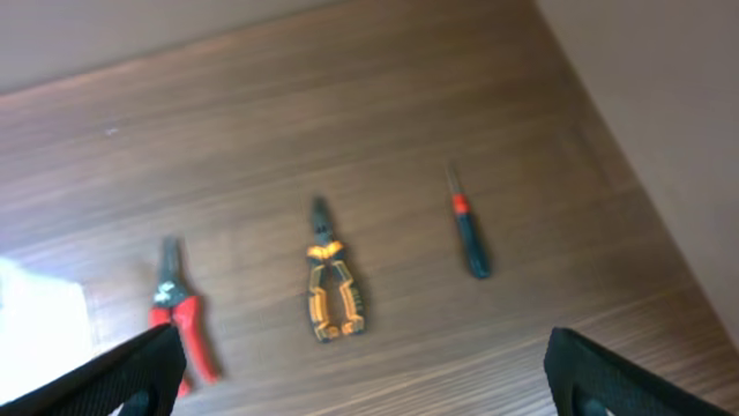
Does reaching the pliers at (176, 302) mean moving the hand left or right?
Left

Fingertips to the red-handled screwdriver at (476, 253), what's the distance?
About 348 mm

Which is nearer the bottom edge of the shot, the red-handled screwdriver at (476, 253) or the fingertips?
The fingertips

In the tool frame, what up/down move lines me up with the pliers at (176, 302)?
193 mm down

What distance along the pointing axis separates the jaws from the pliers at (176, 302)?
About 254 mm

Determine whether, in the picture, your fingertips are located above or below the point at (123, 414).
Above

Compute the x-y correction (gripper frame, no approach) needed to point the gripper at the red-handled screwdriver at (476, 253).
121 mm to the right / 151 mm down

